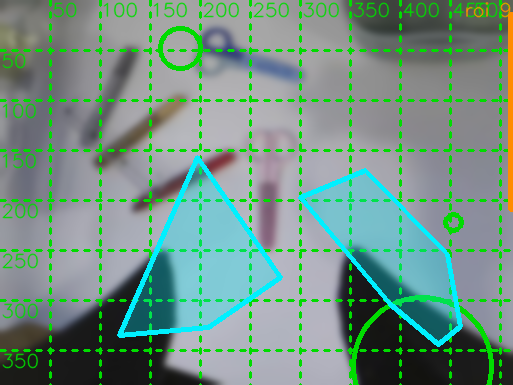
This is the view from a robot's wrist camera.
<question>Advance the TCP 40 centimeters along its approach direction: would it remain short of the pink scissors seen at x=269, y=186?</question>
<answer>no</answer>
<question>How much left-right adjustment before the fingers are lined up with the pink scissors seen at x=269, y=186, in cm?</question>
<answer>2.0 centimeters to the right</answer>
